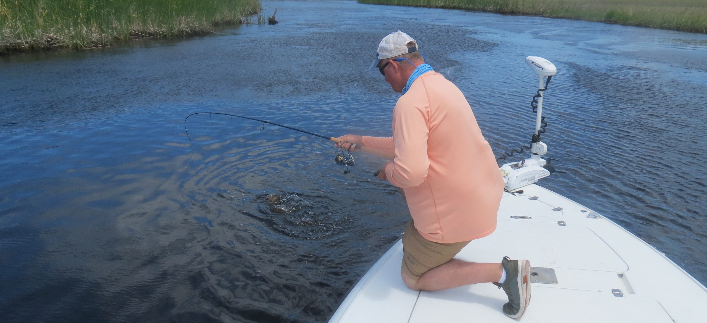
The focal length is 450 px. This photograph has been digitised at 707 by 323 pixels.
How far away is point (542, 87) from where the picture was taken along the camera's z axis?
4.15 meters

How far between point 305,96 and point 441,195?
706 centimetres

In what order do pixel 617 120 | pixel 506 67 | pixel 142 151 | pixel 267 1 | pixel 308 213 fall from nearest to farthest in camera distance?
pixel 308 213 → pixel 142 151 → pixel 617 120 → pixel 506 67 → pixel 267 1

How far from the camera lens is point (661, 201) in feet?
16.7

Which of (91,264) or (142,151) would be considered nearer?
(91,264)

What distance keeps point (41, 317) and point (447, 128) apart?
321 cm

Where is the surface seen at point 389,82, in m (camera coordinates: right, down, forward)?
(0.21, -0.45, 2.54)

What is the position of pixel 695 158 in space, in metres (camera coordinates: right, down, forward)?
(4.75, -0.03, 6.19)

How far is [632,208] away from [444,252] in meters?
3.61

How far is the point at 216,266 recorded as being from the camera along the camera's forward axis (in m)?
3.80

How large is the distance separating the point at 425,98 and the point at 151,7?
54.7 feet

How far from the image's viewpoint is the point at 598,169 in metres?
5.95

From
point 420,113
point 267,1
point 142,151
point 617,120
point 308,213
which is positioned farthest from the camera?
point 267,1

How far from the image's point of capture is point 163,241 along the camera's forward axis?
4191 millimetres

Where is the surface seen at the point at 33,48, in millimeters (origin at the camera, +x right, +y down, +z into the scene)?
(-8981, -3189, 12516)

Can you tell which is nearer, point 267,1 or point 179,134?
point 179,134

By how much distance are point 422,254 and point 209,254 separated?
7.36ft

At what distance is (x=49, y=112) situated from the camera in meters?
7.65

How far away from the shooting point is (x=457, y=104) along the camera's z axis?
222cm

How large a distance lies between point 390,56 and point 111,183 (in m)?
4.22

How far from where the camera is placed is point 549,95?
945 cm

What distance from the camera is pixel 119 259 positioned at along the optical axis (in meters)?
3.95
